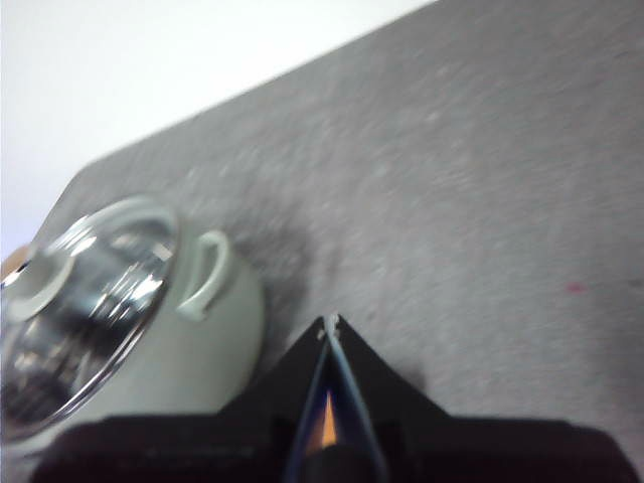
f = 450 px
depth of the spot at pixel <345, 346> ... 11 centimeters
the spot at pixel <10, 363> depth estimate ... 43 centimeters
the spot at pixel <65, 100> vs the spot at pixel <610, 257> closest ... the spot at pixel <610, 257>
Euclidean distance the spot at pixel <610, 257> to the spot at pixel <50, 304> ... 42 centimeters
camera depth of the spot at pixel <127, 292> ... 48 centimeters
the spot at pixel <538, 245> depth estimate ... 35 centimeters
